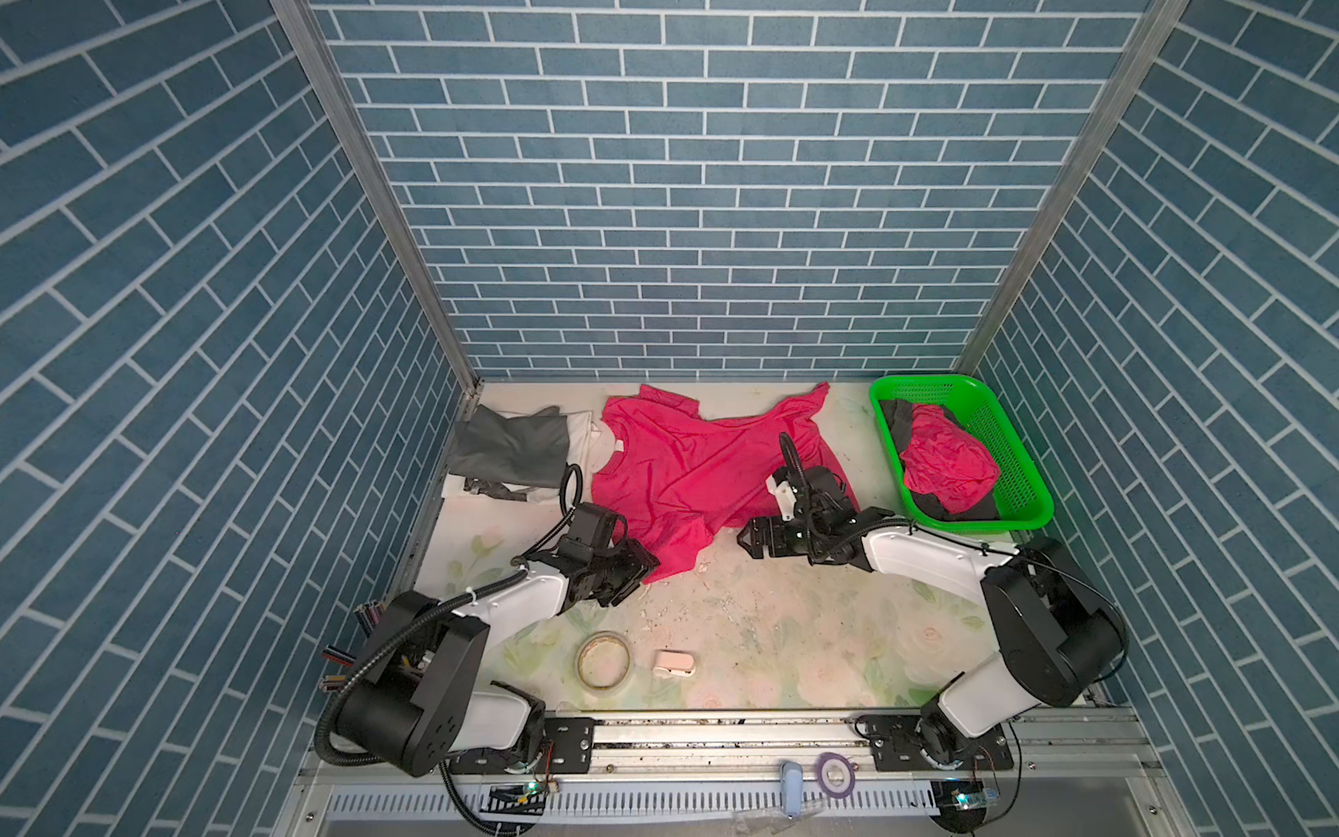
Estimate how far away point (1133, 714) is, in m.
0.788
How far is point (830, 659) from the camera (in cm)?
84.1
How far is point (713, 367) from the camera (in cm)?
125.1
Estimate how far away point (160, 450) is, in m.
0.537
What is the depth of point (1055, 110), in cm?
82.6
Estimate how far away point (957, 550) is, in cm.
54.7
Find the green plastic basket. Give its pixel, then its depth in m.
(943, 438), 1.019 m
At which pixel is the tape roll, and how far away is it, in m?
(604, 658), 0.835 m
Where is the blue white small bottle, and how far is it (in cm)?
(791, 782), 69.4 cm
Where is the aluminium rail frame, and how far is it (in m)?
(641, 775), 0.738 m
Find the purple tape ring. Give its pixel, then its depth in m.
(821, 763), 0.735 m
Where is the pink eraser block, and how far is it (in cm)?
(669, 662), 80.6 cm
